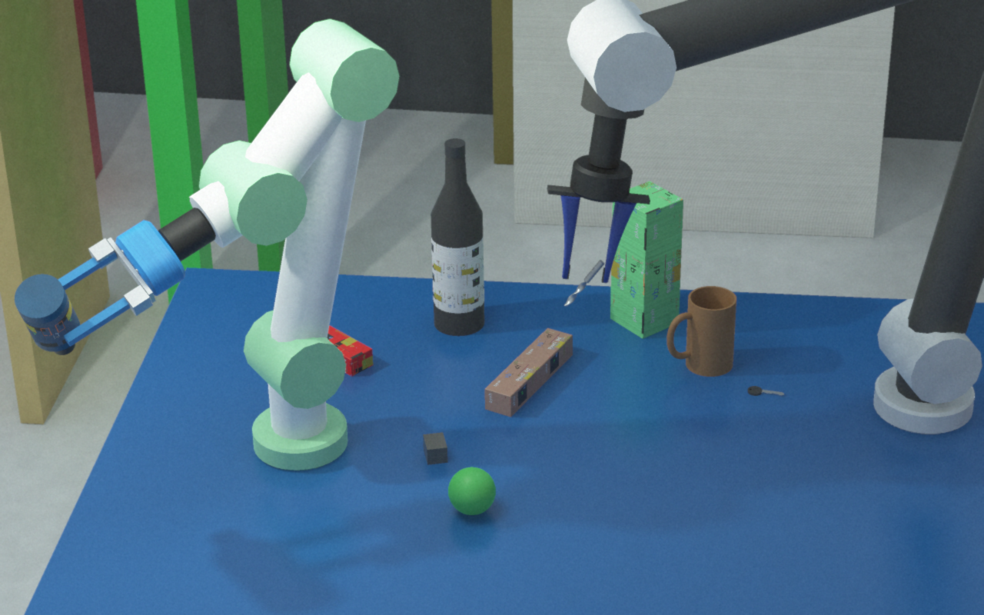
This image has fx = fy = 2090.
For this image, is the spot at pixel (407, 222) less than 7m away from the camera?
yep

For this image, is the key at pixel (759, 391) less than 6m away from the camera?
yep

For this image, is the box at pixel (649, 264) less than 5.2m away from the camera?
yep

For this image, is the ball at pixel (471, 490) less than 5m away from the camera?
yep

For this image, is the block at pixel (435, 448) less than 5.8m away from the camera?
yep

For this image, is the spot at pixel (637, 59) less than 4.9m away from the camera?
yep

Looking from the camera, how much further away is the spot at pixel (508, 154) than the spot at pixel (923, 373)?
approx. 2.49m

